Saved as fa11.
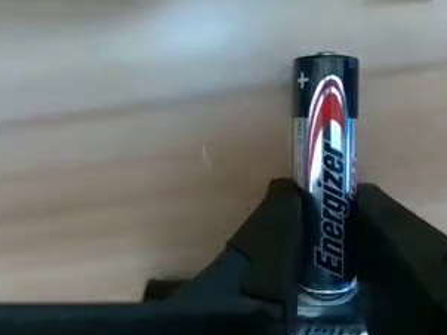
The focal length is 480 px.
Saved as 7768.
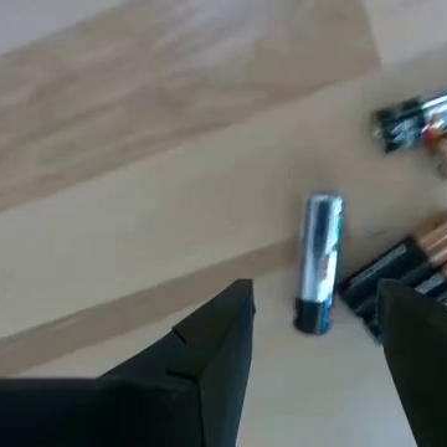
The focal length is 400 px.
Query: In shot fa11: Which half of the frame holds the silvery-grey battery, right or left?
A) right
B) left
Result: A
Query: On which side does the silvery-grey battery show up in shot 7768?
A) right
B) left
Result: A
